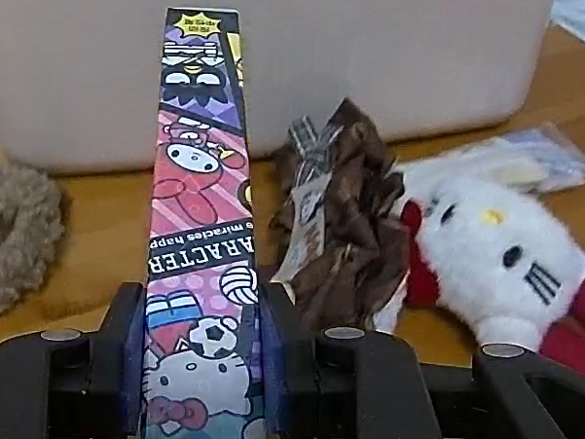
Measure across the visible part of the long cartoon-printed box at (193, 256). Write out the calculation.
Physical span: about 2.1 cm
Edge pixels: (148, 256), (253, 256)
Span in pixels = 253 - 148 = 105 px
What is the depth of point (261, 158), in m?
0.351
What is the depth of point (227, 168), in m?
0.166
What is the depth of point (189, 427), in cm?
11.7
